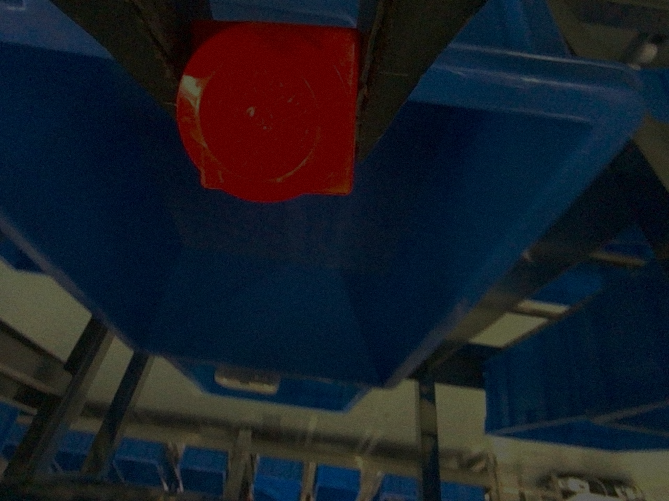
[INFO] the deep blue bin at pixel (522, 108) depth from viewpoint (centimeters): 16.2
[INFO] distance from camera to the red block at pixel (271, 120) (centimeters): 7.0
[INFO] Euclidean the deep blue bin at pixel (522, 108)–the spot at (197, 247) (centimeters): 55.7
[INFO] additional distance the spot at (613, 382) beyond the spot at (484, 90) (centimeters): 40.2
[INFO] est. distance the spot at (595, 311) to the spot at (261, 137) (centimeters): 71.3
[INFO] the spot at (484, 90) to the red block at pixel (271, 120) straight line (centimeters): 11.8
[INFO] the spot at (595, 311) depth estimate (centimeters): 63.3
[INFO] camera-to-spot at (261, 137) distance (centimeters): 7.1
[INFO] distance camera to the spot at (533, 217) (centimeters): 21.8
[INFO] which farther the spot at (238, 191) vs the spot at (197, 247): spot at (197, 247)
